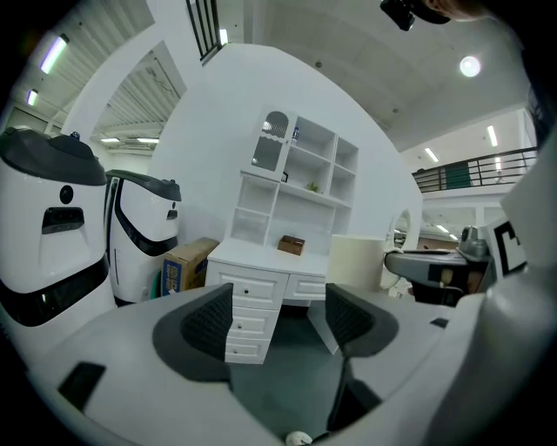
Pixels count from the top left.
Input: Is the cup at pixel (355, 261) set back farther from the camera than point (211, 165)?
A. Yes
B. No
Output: B. No
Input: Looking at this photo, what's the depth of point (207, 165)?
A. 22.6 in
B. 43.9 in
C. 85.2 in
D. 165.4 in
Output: B. 43.9 in
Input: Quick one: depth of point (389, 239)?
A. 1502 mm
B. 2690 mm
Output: A. 1502 mm
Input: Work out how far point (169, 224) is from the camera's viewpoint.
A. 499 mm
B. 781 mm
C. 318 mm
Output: B. 781 mm
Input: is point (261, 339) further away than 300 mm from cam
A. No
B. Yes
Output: B. Yes
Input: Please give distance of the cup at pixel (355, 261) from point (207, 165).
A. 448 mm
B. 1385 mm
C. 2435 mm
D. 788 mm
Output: B. 1385 mm
